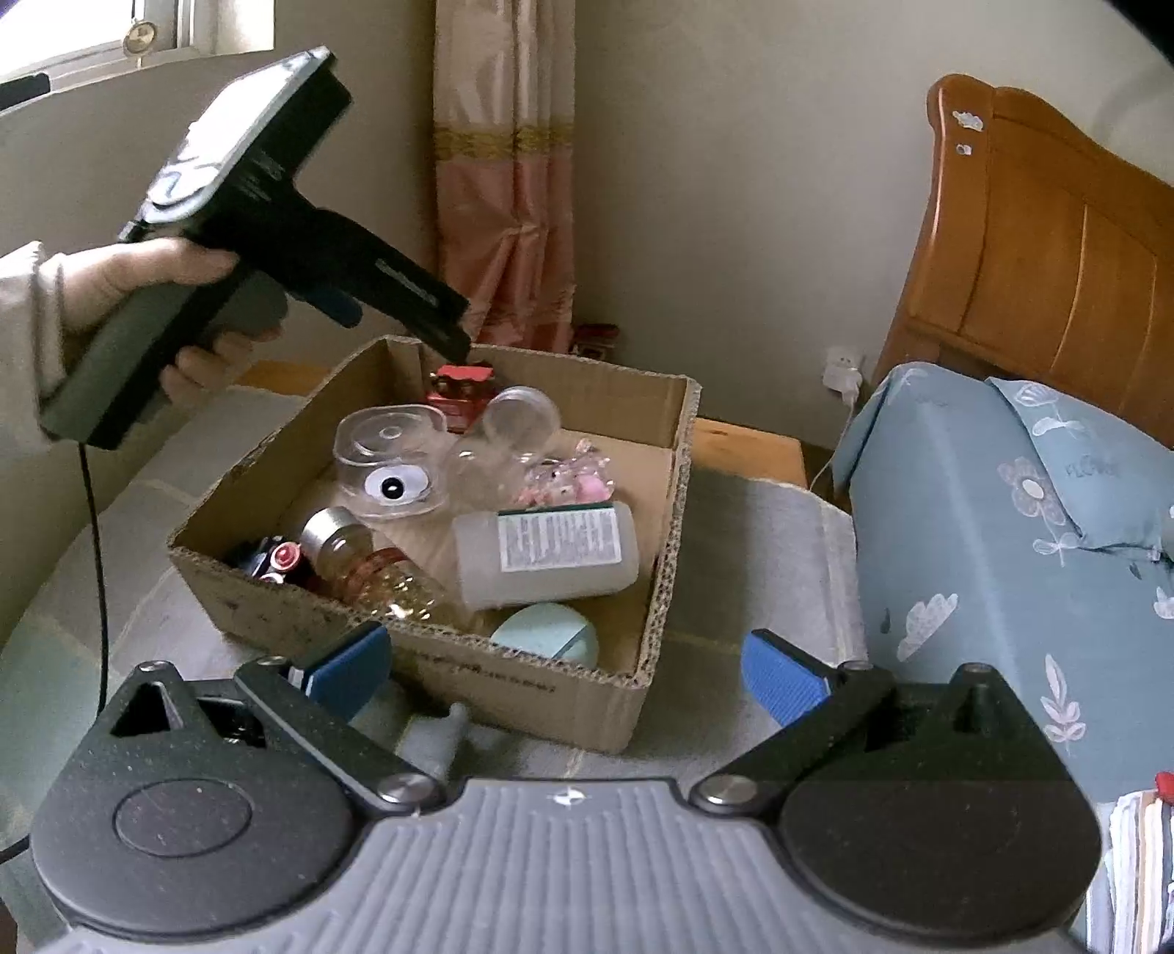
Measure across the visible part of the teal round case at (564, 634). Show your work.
Physical size ≈ 4.7 cm
Edges: (506, 620), (597, 642)
Size in pixels = √((597 − 506)² + (642 − 620)²) = 94 px
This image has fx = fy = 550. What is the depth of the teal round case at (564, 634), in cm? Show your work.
Depth = focal length × physical size ÷ size in pixels = 550 × 4.7 ÷ 94 = 27.5 cm
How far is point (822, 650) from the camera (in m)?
0.302
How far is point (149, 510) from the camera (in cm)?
34.8
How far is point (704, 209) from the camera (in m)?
1.006
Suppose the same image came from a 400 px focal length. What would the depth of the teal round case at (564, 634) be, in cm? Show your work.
Depth = focal length × physical size ÷ size in pixels = 400 × 4.7 ÷ 94 = 20.0 cm
